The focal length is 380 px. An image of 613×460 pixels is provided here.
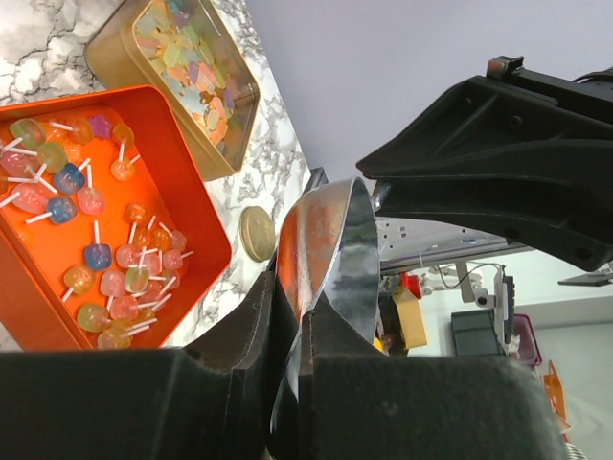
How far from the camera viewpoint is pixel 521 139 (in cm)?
18.2

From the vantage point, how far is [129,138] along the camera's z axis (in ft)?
1.150

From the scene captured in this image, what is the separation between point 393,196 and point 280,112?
1.950 ft

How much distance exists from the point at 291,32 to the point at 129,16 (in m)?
0.476

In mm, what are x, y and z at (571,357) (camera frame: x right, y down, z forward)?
(1804, 848, 2550)

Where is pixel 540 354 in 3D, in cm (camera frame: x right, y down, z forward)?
(155.9, 80.4, 249.9)

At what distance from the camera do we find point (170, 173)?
1.214 feet

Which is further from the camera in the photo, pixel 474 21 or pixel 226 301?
pixel 474 21

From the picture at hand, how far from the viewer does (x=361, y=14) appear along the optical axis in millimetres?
707

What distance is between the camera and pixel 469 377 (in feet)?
0.105

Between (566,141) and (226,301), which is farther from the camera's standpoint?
(226,301)

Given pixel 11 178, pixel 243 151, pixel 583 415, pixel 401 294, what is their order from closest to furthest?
pixel 11 178, pixel 243 151, pixel 401 294, pixel 583 415

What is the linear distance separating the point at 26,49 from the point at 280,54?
563mm

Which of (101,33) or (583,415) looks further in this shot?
(583,415)

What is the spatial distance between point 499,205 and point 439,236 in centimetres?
38.9

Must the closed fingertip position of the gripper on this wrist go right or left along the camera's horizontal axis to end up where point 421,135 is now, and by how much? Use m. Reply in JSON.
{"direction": "right", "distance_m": 0.065}

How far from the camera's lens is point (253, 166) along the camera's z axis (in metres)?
0.598

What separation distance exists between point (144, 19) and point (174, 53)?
1.88 inches

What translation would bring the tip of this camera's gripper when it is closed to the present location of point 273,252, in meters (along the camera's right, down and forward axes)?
(-0.049, 0.009, 0.435)

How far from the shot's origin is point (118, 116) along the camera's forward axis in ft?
1.138

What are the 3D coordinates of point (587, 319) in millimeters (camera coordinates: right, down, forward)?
(1984, 605, 2641)

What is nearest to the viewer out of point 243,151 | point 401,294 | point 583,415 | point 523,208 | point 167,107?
point 523,208

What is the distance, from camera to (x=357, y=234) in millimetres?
172

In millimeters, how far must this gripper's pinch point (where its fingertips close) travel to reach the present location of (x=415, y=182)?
102

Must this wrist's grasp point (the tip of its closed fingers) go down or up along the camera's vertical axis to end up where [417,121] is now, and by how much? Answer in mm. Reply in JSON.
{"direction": "up", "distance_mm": 79}

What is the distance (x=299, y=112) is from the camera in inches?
32.93

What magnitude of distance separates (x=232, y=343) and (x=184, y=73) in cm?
44.7
